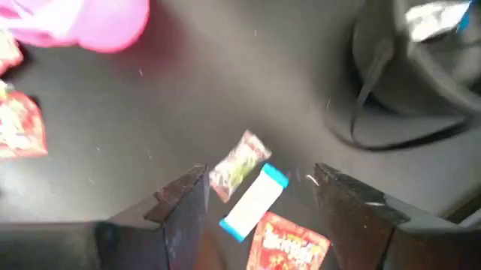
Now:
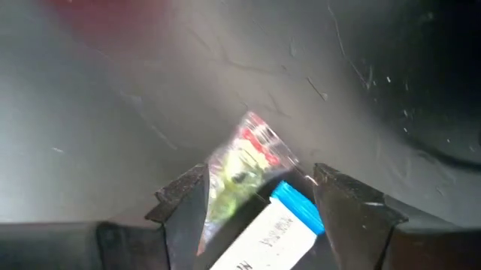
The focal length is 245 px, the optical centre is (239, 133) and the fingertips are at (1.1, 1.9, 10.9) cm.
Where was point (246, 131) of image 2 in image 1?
[246, 140]
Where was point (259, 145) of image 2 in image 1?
[252, 147]
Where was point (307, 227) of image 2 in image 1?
[278, 184]
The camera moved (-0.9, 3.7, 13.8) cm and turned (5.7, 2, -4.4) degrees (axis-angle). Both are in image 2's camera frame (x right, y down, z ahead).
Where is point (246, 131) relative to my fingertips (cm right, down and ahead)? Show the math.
In image 1: (246, 140)
Lens distortion: small
With the camera's turn undone = (246, 140) rotated by (-5.7, -2, 4.4) degrees = (236, 165)
Disparity in y = 165 - 131 = 34 px
Pixels from centre = 165 - 133 = 32 px
Depth = (focal length * move down - pixels from centre * move ahead) / disparity = (245 * 3.7 - 32 * 13.8) / 34 = (906.5 - 441.6) / 34 = 464.9 / 34 = 13.7 cm
Right of the camera = (x - centre x) * depth / focal length = (246 - 239) * 13.7 / 245 = 0.4 cm
Down from the camera = (y - centre y) * depth / focal length = (131 - 133) * 13.7 / 245 = -0.1 cm
From the fingertips = (right, down, depth) - fingertips = (0.4, -0.1, 13.7) - (1.1, 1.9, 10.9) = (-0.7, -2.0, 2.8) cm
Between the fingers? no
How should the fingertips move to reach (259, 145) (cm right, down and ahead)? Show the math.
In image 1: (252, 147)
Lens distortion: small
With the camera's turn undone = (252, 147) rotated by (-5.7, -2, 4.4) degrees = (241, 172)
Disparity in y = 172 - 145 = 27 px
Pixels from centre = 172 - 133 = 39 px
Depth = (focal length * move down - pixels from centre * move ahead) / disparity = (245 * 3.7 - 39 * 13.8) / 27 = (906.5 - 538.2) / 27 = 368.3 / 27 = 13.6 cm
Right of the camera = (x - centre x) * depth / focal length = (259 - 239) * 13.6 / 245 = 1.1 cm
Down from the camera = (y - centre y) * depth / focal length = (145 - 133) * 13.6 / 245 = 0.7 cm
From the fingertips = (right, down, depth) - fingertips = (1.1, 0.7, 13.6) - (1.1, 1.9, 10.9) = (0.0, -1.2, 2.7) cm
Between the fingers? no
